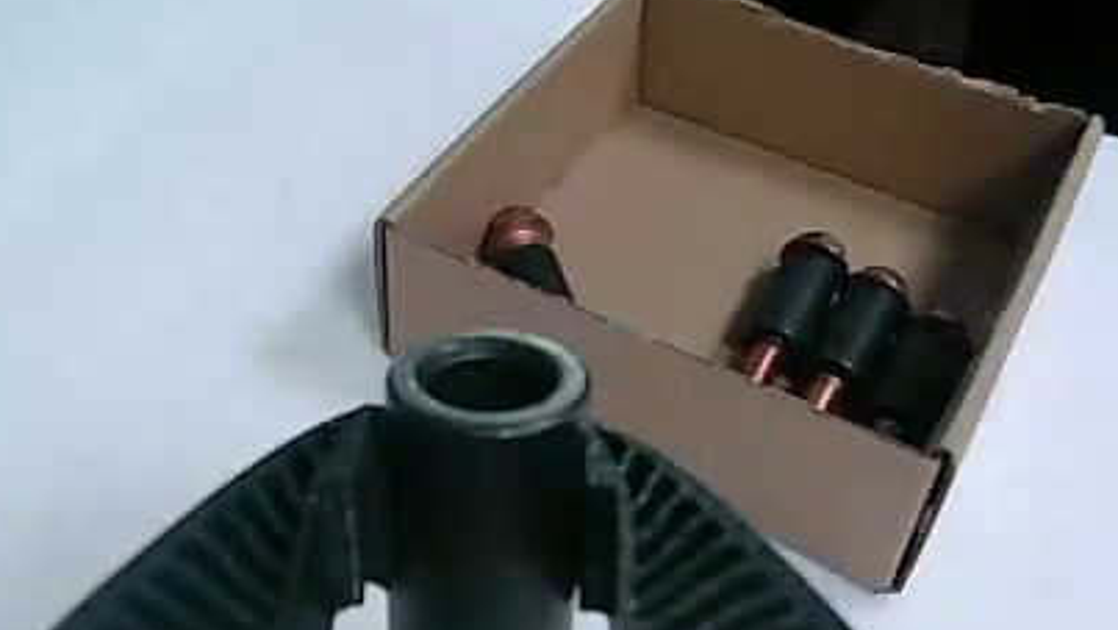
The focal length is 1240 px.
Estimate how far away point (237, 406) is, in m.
0.34
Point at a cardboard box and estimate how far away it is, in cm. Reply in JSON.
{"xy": [697, 129], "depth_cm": 43.6}
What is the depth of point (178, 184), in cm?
40.5
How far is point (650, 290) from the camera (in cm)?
37.5
